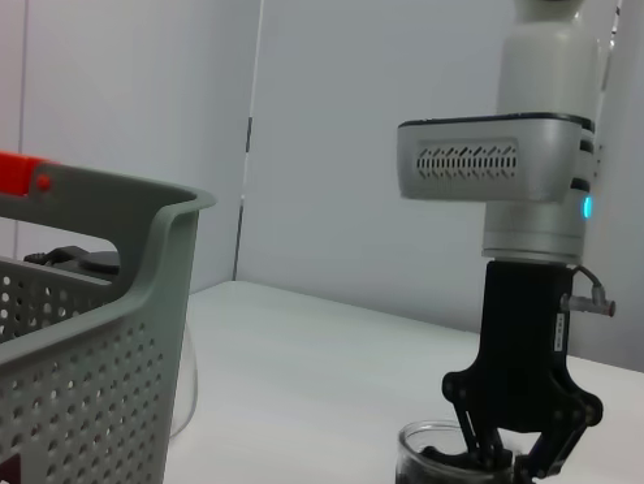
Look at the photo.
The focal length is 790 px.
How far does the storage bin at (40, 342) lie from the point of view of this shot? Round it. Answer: Somewhere near 27 cm.
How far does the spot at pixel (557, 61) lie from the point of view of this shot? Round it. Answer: Somewhere near 44 cm.
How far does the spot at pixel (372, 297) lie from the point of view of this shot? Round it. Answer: Somewhere near 97 cm.
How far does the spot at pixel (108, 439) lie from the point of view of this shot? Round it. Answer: Somewhere near 34 cm.
